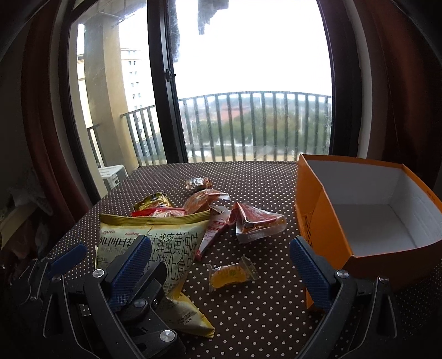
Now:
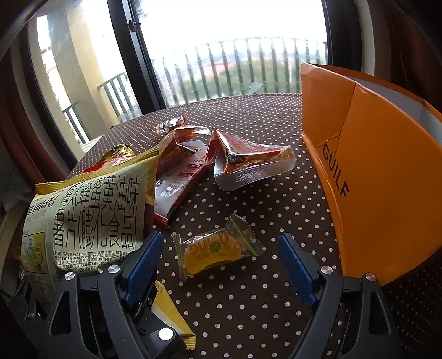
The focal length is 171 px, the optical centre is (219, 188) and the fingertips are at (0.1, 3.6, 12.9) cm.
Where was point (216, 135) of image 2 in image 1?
[237, 206]
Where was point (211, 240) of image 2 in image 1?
[230, 268]
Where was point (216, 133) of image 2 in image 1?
[236, 204]
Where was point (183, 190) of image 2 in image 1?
[212, 239]
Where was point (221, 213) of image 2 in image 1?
[235, 255]
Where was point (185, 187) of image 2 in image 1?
[213, 237]
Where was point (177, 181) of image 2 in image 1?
[207, 232]
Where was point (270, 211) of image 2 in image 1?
[265, 256]
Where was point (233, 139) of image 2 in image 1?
[247, 210]
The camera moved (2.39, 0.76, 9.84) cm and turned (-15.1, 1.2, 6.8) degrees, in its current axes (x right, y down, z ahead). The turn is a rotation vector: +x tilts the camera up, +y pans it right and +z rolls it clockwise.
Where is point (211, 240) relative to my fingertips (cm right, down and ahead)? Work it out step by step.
Same point in image 1: (230, 268)
Lens distortion: too large to triangulate
Estimated depth ≈ 11.5 cm
Right of the camera = (x − centre x) × depth ÷ focal length = (211 − 219) × 11.5 ÷ 171 = -0.5 cm
Down from the camera = (y − centre y) × depth ÷ focal length = (240 − 188) × 11.5 ÷ 171 = 3.5 cm
From the fingertips = (right, down, depth) − fingertips = (-0.5, 3.5, 11.5) − (0.1, 3.6, 12.9) = (-0.6, -0.1, -1.4) cm
Between the fingers? yes
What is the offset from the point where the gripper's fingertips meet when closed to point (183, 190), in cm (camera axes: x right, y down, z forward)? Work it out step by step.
Same point in image 1: (212, 239)
Lens distortion: small
Without the rotation = (212, 239) rotated by (15.1, -1.2, -6.8) degrees = (212, 193)
Shift in x = 212 − 183 = 29 px
Pixels from centre = 212 − 219 = -7 px
Depth = (focal length × move right − pixels from centre × move ahead) ÷ shift = (171 × 2.39 − (-7) × 9.84) ÷ 29 = (408.69 − (-68.88)) ÷ 29 = 477.57 ÷ 29 = 16.5 cm
Right of the camera = (x − centre x) × depth ÷ focal length = (183 − 219) × 16.5 ÷ 171 = -3.5 cm
Down from the camera = (y − centre y) × depth ÷ focal length = (190 − 188) × 16.5 ÷ 171 = 0.2 cm
From the fingertips = (right, down, depth) − fingertips = (-3.5, 0.2, 16.5) − (0.1, 3.6, 12.9) = (-3.6, -3.4, 3.6) cm
Between the fingers? no
